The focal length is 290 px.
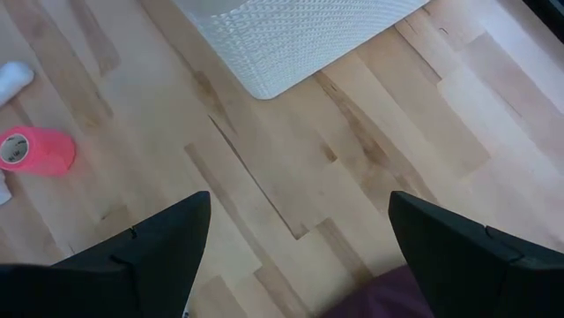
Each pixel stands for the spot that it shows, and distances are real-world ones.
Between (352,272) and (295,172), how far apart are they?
11.8cm

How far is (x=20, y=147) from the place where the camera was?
285 mm

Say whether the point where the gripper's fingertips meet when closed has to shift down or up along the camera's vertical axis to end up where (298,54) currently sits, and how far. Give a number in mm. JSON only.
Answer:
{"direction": "up", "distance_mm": 102}

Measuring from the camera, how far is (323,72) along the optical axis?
321 millimetres

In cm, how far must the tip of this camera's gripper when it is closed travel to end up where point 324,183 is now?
20.2

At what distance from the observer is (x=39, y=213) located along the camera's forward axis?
1.052 ft

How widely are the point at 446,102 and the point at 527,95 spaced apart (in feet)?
0.283

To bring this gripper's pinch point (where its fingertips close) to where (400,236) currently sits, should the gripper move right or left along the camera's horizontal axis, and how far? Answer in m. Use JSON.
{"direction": "right", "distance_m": 0.031}

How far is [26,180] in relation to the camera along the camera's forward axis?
12.81 inches

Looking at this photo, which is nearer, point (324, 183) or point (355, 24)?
point (355, 24)

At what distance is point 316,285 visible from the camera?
29.6 cm

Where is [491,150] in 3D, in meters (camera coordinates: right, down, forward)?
(0.223, -0.009, 0.302)

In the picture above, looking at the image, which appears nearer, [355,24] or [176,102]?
[355,24]

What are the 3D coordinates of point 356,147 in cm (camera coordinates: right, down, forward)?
(8.1, -1.2, 31.0)

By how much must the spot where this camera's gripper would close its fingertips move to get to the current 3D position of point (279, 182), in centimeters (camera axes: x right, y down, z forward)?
(-1.2, 0.7, 20.1)

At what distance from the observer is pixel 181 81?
12.94 inches

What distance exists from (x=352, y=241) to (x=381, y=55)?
0.676ft

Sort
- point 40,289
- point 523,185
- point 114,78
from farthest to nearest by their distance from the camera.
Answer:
point 114,78 > point 523,185 > point 40,289

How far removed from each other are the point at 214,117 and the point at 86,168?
15.7 centimetres

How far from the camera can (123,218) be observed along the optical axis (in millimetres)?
315

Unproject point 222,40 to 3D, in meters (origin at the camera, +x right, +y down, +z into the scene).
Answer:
(-0.031, -0.064, 0.154)

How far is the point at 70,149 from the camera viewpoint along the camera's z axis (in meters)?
0.318

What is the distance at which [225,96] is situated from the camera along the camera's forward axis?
32.4 centimetres

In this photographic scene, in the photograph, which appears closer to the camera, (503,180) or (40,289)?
(40,289)

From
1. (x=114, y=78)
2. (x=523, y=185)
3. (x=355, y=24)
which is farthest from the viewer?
(x=114, y=78)

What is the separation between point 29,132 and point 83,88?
0.081 metres

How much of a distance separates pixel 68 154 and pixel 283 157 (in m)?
0.238
